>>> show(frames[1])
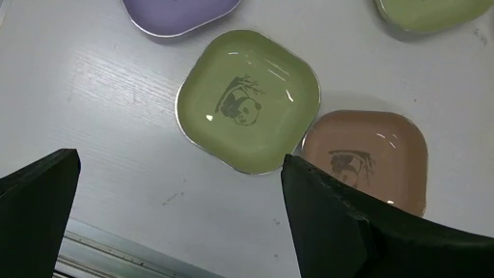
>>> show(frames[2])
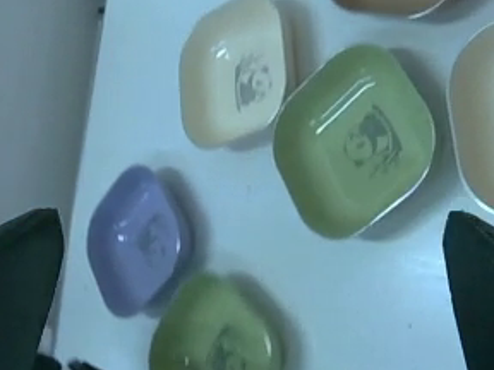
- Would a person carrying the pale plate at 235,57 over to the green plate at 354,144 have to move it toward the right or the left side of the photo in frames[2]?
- Right.
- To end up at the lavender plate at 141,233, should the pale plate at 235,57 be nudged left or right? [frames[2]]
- Left.
